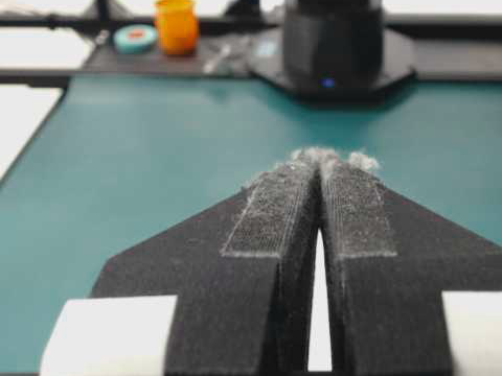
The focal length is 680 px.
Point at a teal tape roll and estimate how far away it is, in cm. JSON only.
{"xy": [135, 40], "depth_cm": 89.3}
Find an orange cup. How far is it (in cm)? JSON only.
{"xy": [177, 24], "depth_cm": 86.4}
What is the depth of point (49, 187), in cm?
63.1
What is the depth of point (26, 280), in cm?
52.6
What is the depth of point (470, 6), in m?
1.08
